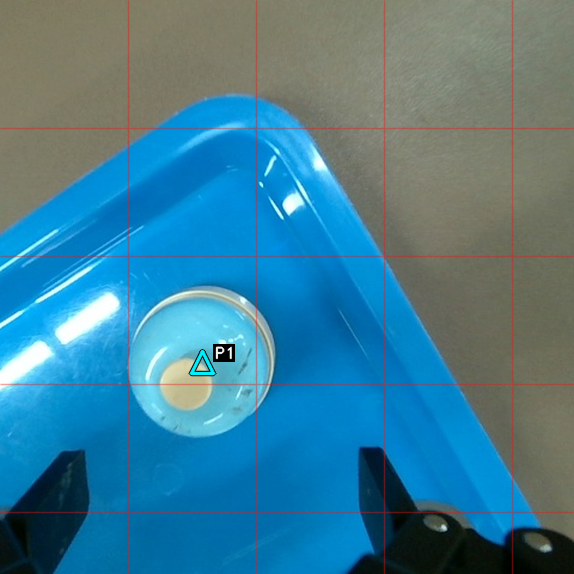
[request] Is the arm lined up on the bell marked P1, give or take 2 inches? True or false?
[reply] True
